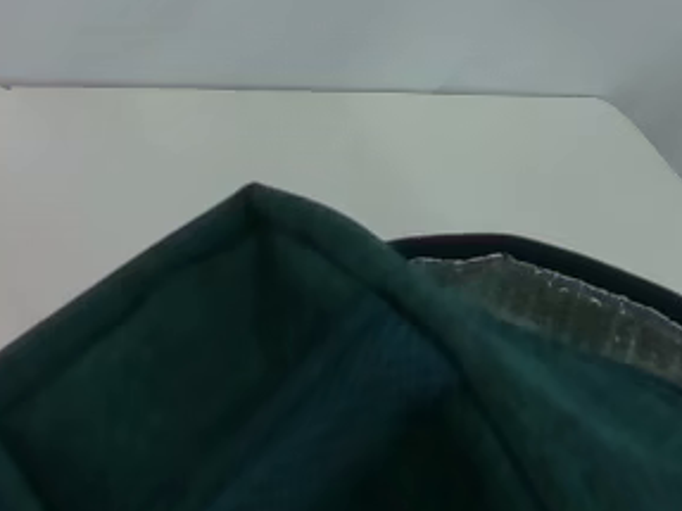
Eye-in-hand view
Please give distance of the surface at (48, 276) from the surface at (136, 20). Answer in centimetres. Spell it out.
twelve centimetres
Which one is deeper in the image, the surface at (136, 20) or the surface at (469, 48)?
the surface at (469, 48)
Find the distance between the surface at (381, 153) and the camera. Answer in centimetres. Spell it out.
sixty-nine centimetres
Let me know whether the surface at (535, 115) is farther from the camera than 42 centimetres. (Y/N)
Y
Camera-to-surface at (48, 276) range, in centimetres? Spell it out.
forty-eight centimetres
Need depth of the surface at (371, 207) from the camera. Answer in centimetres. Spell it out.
sixty-four centimetres
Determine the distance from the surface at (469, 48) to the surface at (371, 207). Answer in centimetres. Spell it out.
fourteen centimetres
